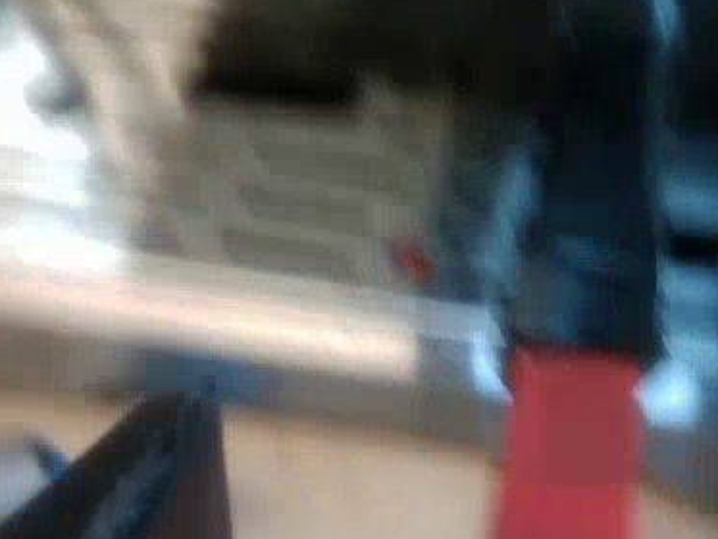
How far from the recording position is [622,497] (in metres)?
0.168

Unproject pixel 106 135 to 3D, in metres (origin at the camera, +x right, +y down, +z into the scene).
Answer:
(-0.071, -0.038, 0.342)

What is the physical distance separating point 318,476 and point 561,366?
0.164m

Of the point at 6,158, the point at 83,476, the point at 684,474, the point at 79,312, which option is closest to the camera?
the point at 83,476

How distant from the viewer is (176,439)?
10.8 centimetres

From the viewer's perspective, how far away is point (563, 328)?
0.185 meters

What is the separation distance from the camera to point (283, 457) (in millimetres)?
339

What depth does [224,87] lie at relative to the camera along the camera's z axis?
350 millimetres

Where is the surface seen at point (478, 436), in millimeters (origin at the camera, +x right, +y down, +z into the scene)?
(30, 42, 300)

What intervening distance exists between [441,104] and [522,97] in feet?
0.078

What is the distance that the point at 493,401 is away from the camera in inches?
11.40

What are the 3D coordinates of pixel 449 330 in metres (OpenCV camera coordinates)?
(0.023, 0.015, 0.294)

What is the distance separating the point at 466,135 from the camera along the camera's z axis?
1.088 feet

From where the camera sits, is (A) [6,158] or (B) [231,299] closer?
(B) [231,299]

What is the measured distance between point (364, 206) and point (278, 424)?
0.063 meters

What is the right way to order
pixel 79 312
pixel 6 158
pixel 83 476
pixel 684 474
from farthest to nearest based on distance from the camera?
pixel 6 158 → pixel 79 312 → pixel 684 474 → pixel 83 476

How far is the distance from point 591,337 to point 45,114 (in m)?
0.216

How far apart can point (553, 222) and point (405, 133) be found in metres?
0.139

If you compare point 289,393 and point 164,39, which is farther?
point 164,39

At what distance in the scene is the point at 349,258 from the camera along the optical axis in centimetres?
30.9

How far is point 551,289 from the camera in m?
0.190

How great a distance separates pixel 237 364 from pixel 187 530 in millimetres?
195
